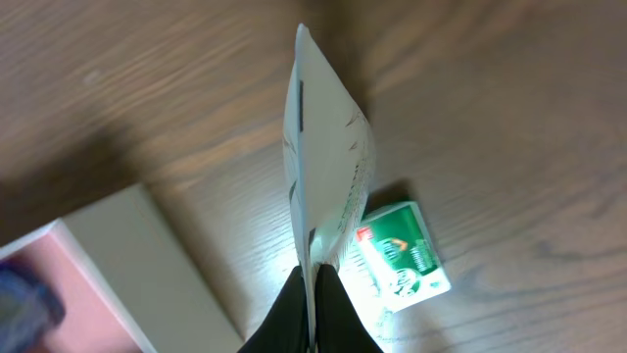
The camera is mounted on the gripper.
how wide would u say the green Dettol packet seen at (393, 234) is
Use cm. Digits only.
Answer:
5.4
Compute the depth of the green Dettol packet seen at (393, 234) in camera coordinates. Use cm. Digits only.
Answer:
25.3
